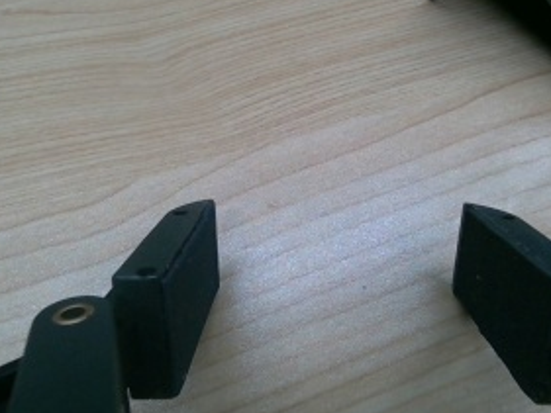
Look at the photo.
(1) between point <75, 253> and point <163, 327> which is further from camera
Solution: Point <75, 253>.
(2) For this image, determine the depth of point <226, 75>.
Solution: Around 14.8 centimetres.
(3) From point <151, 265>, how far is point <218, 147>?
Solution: Around 7.0 centimetres.
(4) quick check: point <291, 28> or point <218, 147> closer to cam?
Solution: Point <218, 147>.
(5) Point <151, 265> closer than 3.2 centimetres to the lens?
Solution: No.
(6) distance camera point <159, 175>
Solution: Around 12.9 centimetres.
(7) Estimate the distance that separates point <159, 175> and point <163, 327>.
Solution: Around 7.0 centimetres.
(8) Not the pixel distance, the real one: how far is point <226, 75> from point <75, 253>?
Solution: Around 7.6 centimetres.
